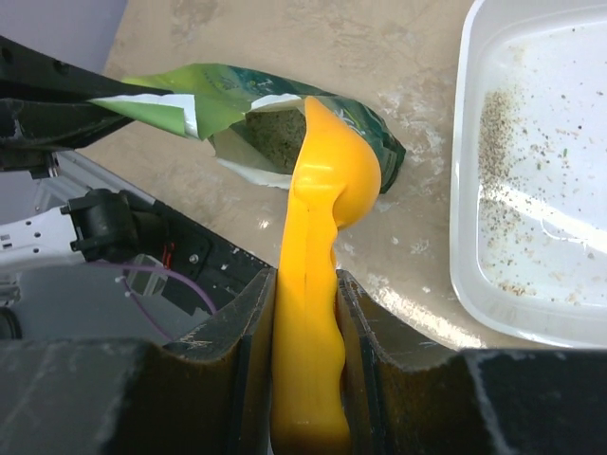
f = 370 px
How far is the surface at (523, 248) from where the picture was taken? 0.415 m
Is the surface at (152, 409) nearer the camera than the surface at (387, 196), or is it the reverse? the surface at (152, 409)
Is the surface at (158, 189) more in the foreground than the surface at (280, 339)? (Y/N) N
distance from camera to the surface at (117, 282)? 0.611 m
How far is the surface at (158, 189) away from the surface at (117, 282)? 0.170 m
What is the depth value of the surface at (82, 311)? 0.640 m
how far is the surface at (82, 311) from the surface at (152, 409) in real life 0.720 m
